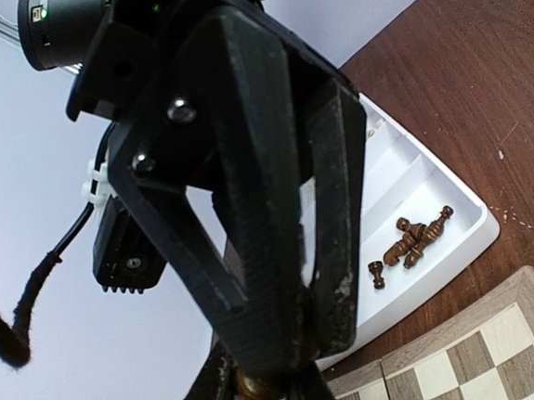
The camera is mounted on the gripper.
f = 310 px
- The white tray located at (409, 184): nearer than 200 mm to the end effector's fingertips? (yes/no)
- no
- What distance along the pointing axis separates the jaws from the pawn located at (436, 228)?
- Estimated 150 mm.
- What side-to-side motion aligns the claw with the pawn located at (436, 228)?
- 158 mm to the right.
